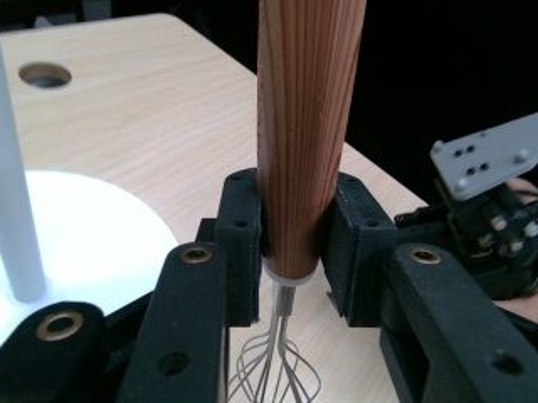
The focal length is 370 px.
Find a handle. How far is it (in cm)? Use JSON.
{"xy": [306, 126], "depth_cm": 8.0}
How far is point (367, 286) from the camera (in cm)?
8.5
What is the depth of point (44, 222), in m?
0.271
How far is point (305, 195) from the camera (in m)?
0.090
